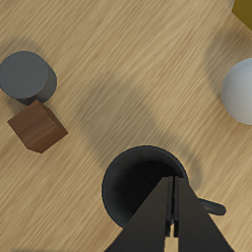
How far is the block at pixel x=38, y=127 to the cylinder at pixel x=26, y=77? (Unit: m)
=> ~0.057 metres.
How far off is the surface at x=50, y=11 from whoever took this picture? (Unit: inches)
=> ~16.0 inches.
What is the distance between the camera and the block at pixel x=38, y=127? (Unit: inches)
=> ~13.4 inches.
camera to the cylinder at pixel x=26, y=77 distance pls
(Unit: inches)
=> ~14.2 inches.
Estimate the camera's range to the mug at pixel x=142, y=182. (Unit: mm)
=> ~346 millimetres.
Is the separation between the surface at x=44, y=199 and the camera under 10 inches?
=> No.
